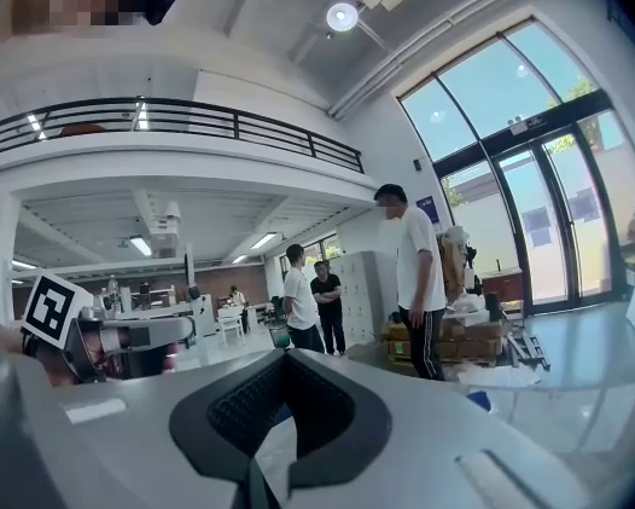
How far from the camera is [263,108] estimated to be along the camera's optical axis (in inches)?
97.70

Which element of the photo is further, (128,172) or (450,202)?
(450,202)

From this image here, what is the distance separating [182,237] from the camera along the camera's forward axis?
3285mm

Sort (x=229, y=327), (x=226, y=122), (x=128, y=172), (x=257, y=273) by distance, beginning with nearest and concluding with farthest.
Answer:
(x=128, y=172) < (x=226, y=122) < (x=229, y=327) < (x=257, y=273)

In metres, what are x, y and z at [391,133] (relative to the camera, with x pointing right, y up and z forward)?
(1.460, 2.271, 3.066)

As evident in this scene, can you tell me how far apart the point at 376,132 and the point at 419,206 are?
5.760ft

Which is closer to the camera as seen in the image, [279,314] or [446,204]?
[446,204]

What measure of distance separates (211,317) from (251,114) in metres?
5.833

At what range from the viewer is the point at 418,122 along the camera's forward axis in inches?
112.42

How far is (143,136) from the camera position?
3.383 feet

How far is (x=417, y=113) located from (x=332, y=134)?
5.611ft

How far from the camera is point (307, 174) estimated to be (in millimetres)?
2262

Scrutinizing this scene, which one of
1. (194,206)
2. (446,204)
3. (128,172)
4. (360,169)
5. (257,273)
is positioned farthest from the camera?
(257,273)

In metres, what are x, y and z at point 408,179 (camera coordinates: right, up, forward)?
(1.606, 1.291, 2.967)

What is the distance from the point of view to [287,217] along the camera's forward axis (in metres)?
3.699

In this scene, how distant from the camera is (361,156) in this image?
141.71 inches

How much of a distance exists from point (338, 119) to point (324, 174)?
2.336 m

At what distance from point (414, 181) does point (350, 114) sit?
7.422 ft

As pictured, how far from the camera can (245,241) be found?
4.106 meters

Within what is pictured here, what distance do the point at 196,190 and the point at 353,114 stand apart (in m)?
3.716

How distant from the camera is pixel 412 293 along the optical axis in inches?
47.20

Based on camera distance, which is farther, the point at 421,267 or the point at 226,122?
the point at 226,122

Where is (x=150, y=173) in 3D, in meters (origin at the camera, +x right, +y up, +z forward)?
(-1.438, 0.737, 1.135)
